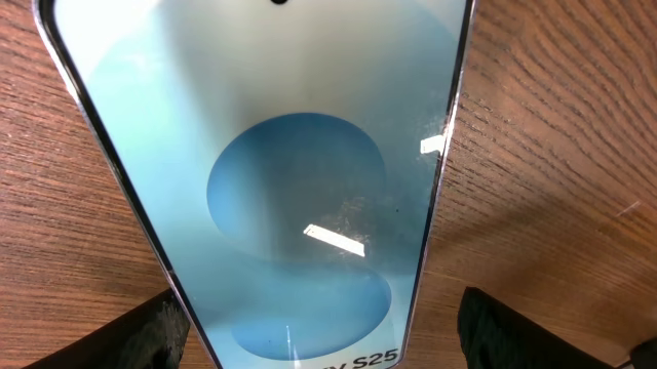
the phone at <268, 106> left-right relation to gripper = left
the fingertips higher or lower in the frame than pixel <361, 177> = lower
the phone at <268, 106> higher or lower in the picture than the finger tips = higher
